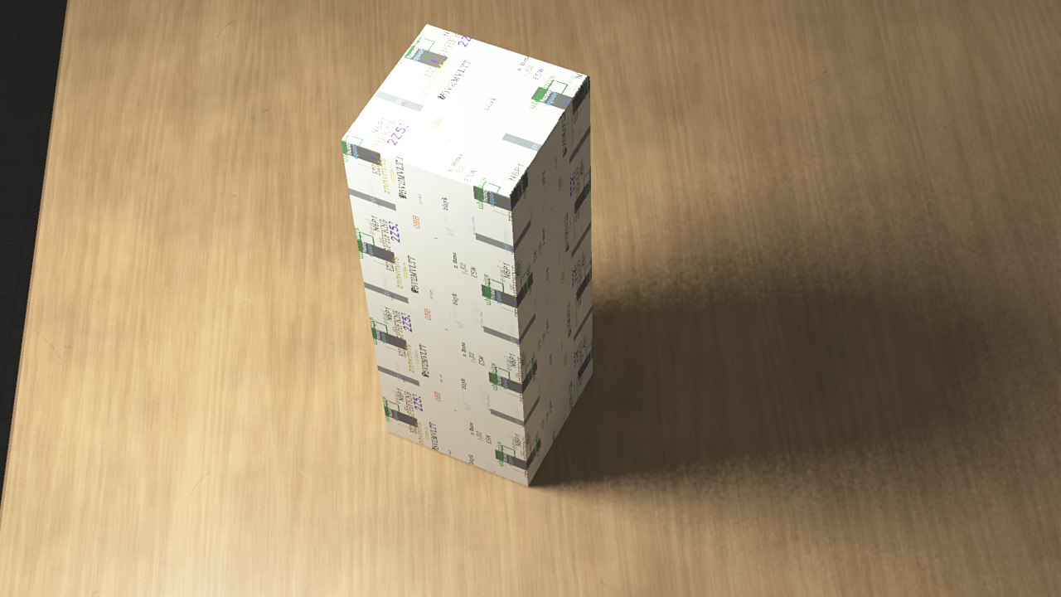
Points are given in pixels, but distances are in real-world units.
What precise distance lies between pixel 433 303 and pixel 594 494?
12.9 centimetres

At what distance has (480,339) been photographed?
75.1cm

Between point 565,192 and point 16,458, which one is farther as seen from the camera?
point 16,458

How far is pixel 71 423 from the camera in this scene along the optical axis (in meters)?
0.852

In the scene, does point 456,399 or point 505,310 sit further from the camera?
point 456,399

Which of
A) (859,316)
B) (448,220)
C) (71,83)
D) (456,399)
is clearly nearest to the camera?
(448,220)

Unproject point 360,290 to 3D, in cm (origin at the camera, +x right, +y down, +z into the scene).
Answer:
(-8.1, -0.4, 89.5)

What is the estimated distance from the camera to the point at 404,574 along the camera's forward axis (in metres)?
0.797

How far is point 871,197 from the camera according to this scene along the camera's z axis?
3.022 feet

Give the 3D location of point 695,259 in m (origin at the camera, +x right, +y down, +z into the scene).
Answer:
(0.079, -0.019, 0.900)

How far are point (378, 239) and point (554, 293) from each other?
0.079 m

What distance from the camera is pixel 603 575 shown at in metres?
0.794

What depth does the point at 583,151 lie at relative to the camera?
735 mm

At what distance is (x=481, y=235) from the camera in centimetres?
69.8

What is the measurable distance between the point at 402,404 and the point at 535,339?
88 millimetres

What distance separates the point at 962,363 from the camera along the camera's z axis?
857mm

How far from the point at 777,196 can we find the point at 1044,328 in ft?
0.474
